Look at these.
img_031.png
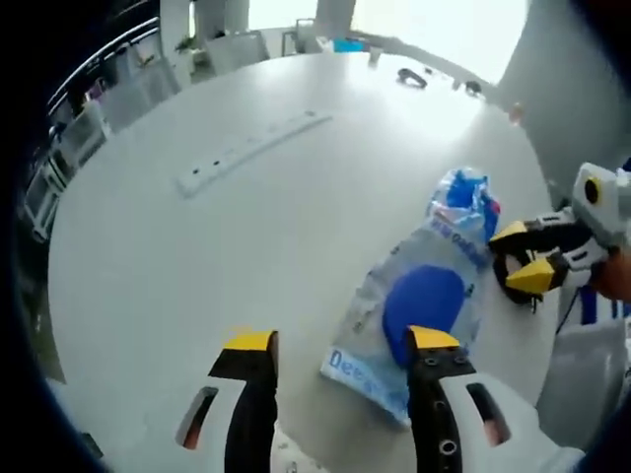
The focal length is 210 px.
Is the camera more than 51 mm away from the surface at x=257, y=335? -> yes
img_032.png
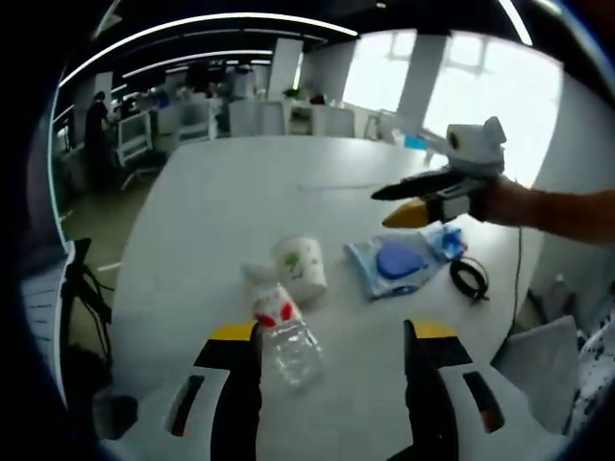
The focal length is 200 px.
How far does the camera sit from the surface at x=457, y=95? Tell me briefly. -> Looks like 1759 mm.
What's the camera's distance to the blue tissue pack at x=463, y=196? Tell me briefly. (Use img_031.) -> Roughly 264 mm.
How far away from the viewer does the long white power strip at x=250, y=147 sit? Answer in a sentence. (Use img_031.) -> It's about 276 mm away.
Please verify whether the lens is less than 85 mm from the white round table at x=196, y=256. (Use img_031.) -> no
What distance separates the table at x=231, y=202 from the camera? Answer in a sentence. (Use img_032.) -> Its depth is about 437 mm.
